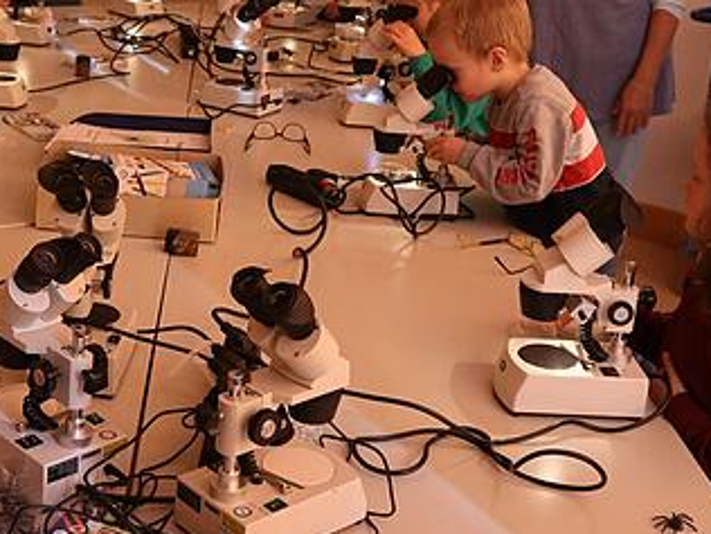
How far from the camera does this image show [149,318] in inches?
77.8

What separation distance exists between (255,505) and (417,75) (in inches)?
62.4

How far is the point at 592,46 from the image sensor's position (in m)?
3.66

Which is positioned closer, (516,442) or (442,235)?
(516,442)

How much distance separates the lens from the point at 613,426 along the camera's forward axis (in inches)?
71.4

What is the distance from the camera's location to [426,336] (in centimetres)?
203

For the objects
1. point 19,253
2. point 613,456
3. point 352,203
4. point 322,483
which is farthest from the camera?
point 352,203

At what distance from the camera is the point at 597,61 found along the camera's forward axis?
3.68 metres

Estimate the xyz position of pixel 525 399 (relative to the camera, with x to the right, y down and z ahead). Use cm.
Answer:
(22, 17, 180)

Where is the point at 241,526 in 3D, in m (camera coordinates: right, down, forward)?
(-0.12, 0.27, 1.38)

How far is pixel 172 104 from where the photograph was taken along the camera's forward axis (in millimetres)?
3204

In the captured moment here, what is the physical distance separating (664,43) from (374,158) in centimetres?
118

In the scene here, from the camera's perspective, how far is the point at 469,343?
2021 mm

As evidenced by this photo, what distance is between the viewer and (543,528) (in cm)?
156

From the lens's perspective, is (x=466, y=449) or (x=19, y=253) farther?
(x=19, y=253)

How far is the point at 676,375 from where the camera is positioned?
1953mm

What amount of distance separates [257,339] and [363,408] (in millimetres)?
293

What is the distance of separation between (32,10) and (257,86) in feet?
2.92

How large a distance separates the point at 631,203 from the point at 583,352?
1.14ft

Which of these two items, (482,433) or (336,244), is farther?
(336,244)

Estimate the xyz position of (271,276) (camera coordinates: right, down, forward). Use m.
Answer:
(-0.14, 0.01, 2.20)

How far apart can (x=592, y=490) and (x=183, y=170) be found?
3.42 ft

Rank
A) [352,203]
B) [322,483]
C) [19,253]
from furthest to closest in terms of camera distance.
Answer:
[352,203], [19,253], [322,483]
